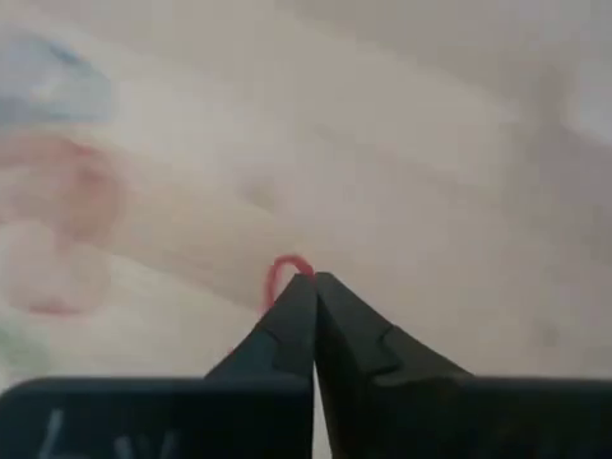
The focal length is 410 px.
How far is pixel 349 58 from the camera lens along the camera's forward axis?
0.201 m

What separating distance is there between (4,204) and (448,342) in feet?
0.722

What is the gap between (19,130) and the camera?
0.185 meters

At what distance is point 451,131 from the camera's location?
205 millimetres

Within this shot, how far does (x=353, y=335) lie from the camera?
7.2 centimetres

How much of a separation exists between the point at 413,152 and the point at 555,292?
9.6 centimetres

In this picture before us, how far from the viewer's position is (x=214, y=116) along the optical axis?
19.4 cm

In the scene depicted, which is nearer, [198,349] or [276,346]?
[276,346]

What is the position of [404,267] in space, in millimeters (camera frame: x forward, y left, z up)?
(201, -46, -18)

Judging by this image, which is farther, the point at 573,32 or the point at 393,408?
the point at 573,32

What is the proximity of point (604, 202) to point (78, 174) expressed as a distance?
0.254 meters

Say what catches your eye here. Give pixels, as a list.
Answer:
- red band (287,270)

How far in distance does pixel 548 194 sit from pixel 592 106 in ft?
0.160

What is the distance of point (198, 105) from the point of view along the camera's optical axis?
0.193 metres

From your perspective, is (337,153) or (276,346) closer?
(276,346)

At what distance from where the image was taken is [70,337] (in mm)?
185

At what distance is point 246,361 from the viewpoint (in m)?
0.061

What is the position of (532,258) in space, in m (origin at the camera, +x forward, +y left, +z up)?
(0.207, -0.108, -0.014)
